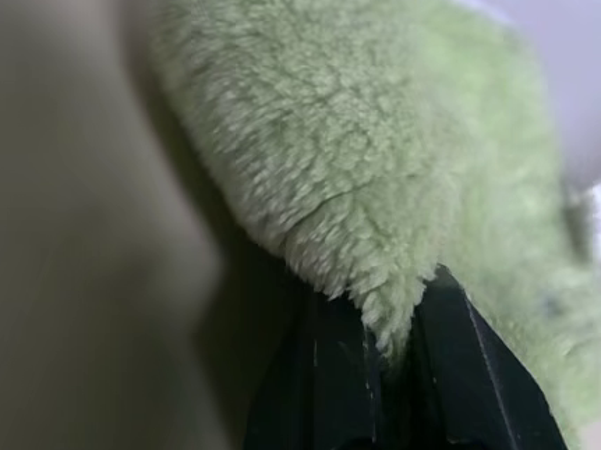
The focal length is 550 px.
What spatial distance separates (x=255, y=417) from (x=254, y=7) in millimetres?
57

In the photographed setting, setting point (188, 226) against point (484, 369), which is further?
point (188, 226)

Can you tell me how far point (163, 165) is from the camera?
8.5 cm

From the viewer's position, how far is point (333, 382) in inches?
2.44

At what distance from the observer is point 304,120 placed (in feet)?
0.248

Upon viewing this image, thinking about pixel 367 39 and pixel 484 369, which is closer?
pixel 484 369

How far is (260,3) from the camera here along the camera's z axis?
8.1 cm

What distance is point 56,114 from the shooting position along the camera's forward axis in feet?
0.261

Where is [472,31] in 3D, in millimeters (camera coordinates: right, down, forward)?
(49, -56, 155)

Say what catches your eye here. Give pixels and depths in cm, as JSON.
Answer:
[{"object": "towel", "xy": [367, 123], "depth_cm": 7.8}]

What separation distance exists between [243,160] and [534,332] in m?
0.076

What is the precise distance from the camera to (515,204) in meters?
0.145

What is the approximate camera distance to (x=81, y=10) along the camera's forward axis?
0.086m

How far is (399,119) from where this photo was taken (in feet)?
0.267

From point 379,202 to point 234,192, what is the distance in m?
0.021

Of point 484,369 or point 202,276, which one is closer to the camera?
point 484,369

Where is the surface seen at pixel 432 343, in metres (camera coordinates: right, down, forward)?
(0.016, 0.014, 0.066)
